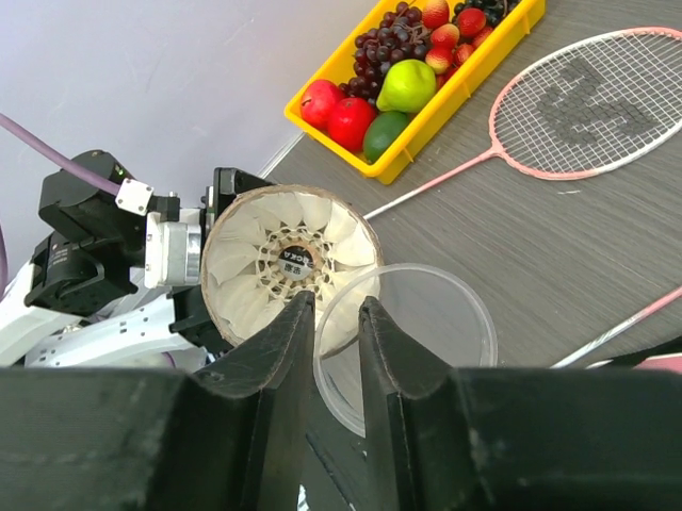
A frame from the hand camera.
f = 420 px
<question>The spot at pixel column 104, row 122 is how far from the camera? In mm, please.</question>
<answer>Depth: 626 millimeters.</answer>
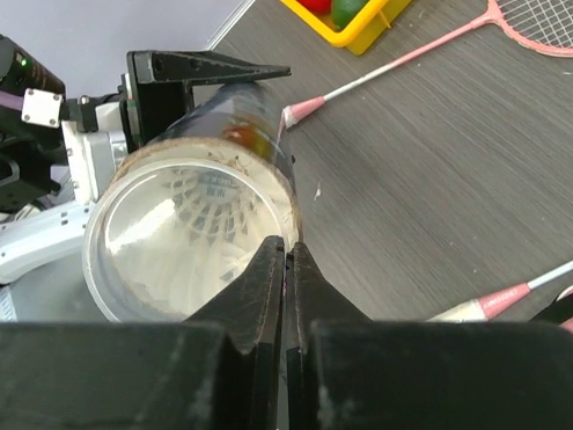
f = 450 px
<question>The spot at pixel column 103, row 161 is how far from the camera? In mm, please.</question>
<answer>Depth: 267 millimeters.</answer>
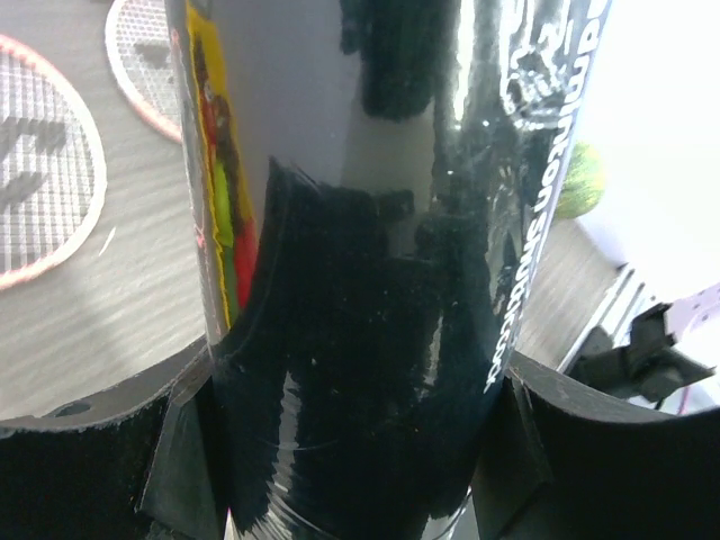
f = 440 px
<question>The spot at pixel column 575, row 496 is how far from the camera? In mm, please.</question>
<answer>Depth: 63 millimeters.</answer>
